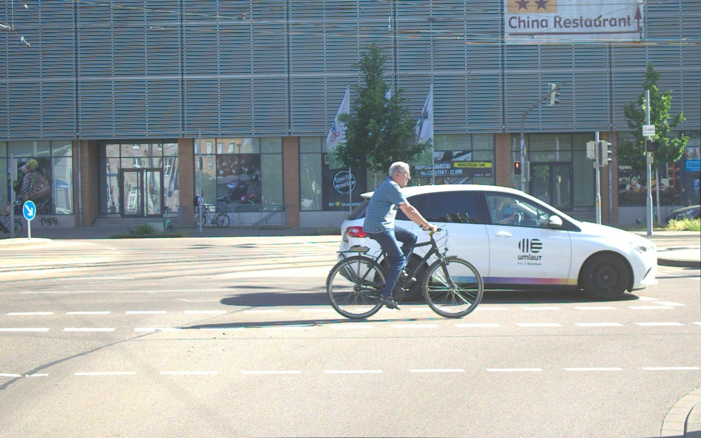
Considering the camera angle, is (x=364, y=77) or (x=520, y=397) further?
(x=364, y=77)

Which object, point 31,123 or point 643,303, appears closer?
point 643,303

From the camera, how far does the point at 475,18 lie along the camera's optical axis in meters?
62.4

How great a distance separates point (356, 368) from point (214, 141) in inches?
2104

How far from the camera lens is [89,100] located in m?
63.4

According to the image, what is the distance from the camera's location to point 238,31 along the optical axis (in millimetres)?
62993

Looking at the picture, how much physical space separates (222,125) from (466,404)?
54831mm

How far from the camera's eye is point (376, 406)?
895 cm

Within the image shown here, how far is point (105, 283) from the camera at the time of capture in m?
19.5

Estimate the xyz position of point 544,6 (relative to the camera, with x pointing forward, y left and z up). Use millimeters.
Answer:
(62242, -9771, 10311)

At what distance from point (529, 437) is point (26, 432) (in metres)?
3.20

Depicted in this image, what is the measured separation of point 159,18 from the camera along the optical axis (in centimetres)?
6303

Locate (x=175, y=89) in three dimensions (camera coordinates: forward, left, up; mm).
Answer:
(63175, 8751, 6272)

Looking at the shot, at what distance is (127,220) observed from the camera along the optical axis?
64.5m

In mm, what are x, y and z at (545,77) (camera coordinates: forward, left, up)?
(62405, -9837, 6781)

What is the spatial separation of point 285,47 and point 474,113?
32.9 ft

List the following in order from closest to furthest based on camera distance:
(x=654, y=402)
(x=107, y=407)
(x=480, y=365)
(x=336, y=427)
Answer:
(x=336, y=427) → (x=107, y=407) → (x=654, y=402) → (x=480, y=365)

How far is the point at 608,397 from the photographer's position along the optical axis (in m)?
9.52

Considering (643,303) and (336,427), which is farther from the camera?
(643,303)

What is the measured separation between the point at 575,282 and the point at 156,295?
577 cm

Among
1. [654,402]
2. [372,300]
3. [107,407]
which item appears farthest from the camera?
[372,300]

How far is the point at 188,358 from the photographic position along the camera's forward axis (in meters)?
11.3

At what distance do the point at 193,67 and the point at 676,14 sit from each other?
24271 mm
